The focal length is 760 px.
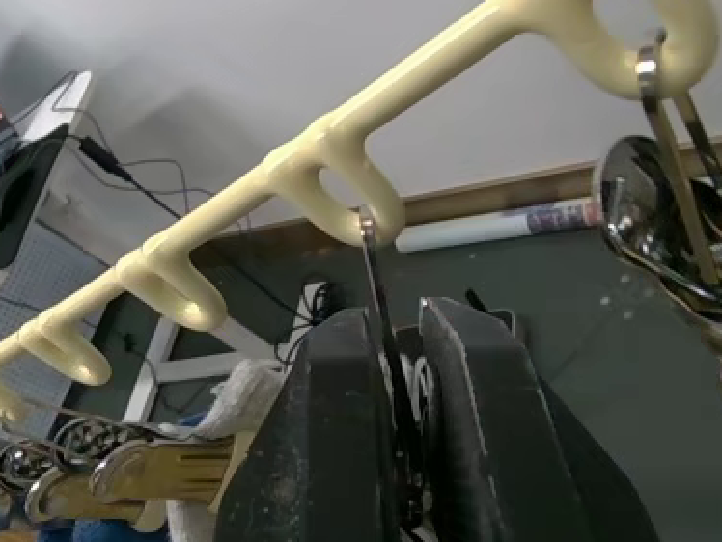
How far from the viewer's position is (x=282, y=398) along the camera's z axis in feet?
0.262

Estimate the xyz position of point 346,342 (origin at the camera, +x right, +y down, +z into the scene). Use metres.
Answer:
(-0.002, 0.008, 0.084)

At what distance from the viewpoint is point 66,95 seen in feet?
3.631

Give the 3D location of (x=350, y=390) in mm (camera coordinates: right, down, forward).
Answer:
(-1, 12, 75)

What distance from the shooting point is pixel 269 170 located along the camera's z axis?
0.108 m

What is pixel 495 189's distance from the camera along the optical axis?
4.150 ft

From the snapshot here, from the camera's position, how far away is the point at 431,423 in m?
0.084

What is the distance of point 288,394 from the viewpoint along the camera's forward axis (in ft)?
0.259

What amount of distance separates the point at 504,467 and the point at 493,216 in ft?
4.075

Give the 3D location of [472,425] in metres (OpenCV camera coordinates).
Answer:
(0.010, 0.014, 0.072)

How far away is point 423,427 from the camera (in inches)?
3.39

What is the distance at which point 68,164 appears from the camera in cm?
122.4

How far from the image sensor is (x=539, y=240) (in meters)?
1.254
